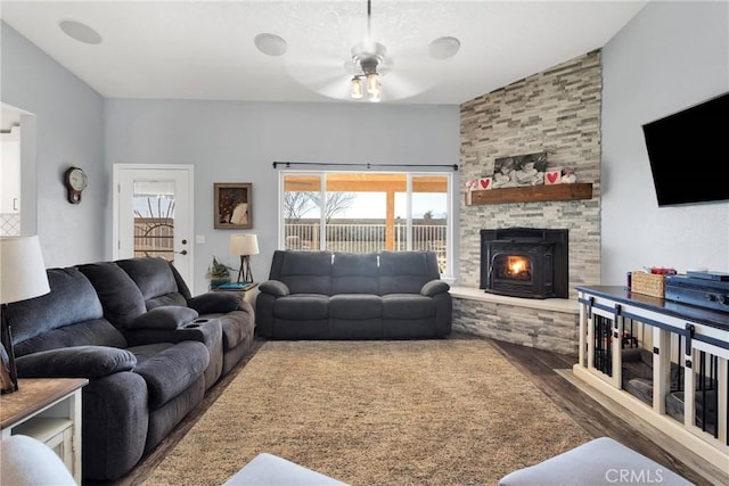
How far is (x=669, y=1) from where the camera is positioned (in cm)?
302

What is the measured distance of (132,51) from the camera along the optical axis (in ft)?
13.1

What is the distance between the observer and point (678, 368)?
280cm

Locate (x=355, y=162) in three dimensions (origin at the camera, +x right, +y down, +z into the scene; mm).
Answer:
(-119, -1130, 5148)

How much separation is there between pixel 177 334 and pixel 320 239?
2890 millimetres

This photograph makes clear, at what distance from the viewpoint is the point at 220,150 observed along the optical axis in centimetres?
506

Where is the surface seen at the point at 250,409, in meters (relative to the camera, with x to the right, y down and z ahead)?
(-0.77, 1.12, 2.48)

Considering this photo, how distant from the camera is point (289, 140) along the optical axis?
5.10 meters

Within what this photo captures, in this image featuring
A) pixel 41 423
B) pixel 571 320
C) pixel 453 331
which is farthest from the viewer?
pixel 453 331

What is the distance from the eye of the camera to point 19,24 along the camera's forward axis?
3535 mm

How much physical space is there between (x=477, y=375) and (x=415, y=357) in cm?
64

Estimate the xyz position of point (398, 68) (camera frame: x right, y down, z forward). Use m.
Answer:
(0.39, -2.01, 4.25)

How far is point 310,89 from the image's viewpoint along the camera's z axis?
4707 mm

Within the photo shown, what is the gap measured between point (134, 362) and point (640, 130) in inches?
170

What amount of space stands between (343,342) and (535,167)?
3.03 metres

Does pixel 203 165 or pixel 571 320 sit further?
pixel 203 165

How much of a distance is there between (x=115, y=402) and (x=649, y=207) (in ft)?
13.6

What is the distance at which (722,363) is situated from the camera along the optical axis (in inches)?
75.4

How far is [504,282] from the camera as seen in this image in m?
4.49

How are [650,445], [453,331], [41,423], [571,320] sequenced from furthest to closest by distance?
[453,331] > [571,320] > [650,445] > [41,423]

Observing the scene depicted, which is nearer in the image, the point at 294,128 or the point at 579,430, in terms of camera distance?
the point at 579,430

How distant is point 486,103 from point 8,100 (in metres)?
5.23

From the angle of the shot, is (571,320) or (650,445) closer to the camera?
(650,445)
